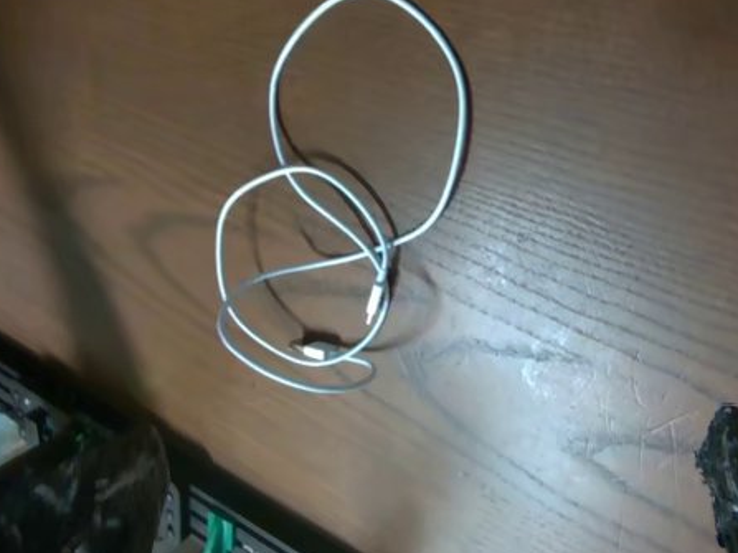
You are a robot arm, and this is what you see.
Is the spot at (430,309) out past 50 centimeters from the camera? No.
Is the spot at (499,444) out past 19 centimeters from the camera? Yes.
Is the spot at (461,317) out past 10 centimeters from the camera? Yes.
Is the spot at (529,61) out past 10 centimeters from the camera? Yes.
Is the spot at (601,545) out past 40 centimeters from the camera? No.
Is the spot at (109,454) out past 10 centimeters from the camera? No.
